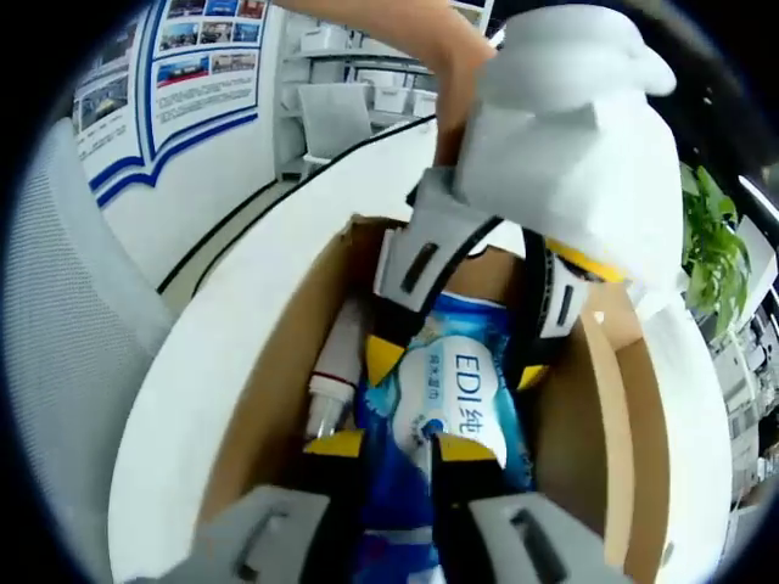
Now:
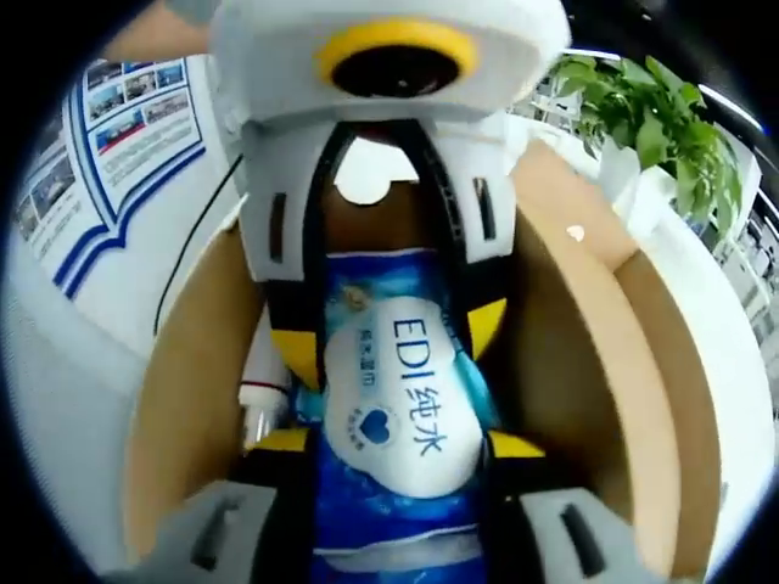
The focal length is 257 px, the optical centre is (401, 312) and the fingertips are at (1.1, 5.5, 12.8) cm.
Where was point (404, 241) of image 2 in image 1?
[484, 294]
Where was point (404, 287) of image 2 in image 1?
[471, 330]
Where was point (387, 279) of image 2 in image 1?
[459, 319]
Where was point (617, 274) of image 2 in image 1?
[618, 354]
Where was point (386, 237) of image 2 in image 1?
[471, 287]
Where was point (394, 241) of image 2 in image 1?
[476, 291]
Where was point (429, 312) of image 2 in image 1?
[483, 353]
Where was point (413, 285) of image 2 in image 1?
[478, 330]
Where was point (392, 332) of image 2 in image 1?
[454, 362]
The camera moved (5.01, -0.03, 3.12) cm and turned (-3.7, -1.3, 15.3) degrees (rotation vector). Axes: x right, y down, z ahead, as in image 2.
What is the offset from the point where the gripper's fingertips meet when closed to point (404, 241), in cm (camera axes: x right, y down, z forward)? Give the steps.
In image 1: (484, 294)
Lens distortion: small
Without the rotation = (484, 294) rotated by (3.7, 1.3, -15.3) degrees = (481, 255)
Parallax in x = 481 - 404 = 77 px
Pixels from centre = 481 - 401 = 80 px
Depth = (focal length * move right - pixels from centre * move ahead) / parallax = (257 * 5.01 - 80 * 3.12) / 77 = (1287.57 - 249.6) / 77 = 1037.97 / 77 = 13.5 cm
Right of the camera ≈ 0.2 cm
Down from the camera ≈ -3.9 cm
Offset = (right, down, depth) - fingertips = (0.2, -3.9, 13.5) - (1.1, 5.5, 12.8) = (-0.9, -9.4, 0.7) cm
Would the fingertips close on that exact spot? no
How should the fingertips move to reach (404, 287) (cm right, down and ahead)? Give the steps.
In image 1: (471, 330)
Lens distortion: small
Without the rotation = (471, 330) rotated by (3.7, 1.3, -15.3) degrees = (477, 294)
Parallax in x = 477 - 404 = 73 px
Pixels from centre = 477 - 401 = 76 px
Depth = (focal length * move right - pixels from centre * move ahead) / parallax = (257 * 5.01 - 76 * 3.12) / 73 = (1287.57 - 237.12) / 73 = 1050.45 / 73 = 14.4 cm
Right of the camera = (x - centre x) * depth / focal length = (404 - 401) * 14.4 / 257 = 0.2 cm
Down from the camera = (y - centre y) * depth / focal length = (287 - 312) * 14.4 / 257 = -1.4 cm
Offset = (right, down, depth) - fingertips = (0.2, -1.4, 14.4) - (1.1, 5.5, 12.8) = (-0.9, -6.9, 1.6) cm
Would the fingertips close on that exact spot? no
